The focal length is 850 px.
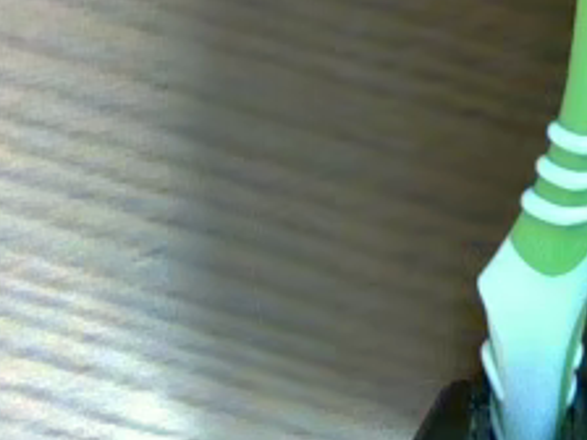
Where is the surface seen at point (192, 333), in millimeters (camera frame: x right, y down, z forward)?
(-11, 13, 108)

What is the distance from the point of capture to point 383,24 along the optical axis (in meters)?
0.090

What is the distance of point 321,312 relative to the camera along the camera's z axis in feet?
0.335

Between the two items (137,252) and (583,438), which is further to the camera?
(137,252)

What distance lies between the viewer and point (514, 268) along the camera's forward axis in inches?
3.38

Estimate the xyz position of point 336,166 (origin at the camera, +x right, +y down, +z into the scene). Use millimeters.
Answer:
(5, -6, 96)

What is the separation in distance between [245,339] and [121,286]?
0.62 inches

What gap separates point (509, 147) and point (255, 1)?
0.104 ft

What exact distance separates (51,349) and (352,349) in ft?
0.121

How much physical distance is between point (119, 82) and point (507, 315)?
1.97 inches

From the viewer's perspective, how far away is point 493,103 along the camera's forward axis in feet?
0.290

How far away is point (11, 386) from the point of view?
11.7 cm

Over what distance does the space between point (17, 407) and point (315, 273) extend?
4.2cm

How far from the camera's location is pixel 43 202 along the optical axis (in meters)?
0.109

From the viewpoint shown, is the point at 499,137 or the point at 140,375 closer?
the point at 499,137

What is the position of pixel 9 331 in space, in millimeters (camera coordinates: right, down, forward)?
(-33, 13, 115)

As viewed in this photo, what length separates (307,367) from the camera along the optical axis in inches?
4.12

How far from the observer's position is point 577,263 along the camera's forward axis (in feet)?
0.273

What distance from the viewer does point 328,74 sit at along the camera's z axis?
93 mm

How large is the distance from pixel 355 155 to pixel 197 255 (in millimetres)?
22
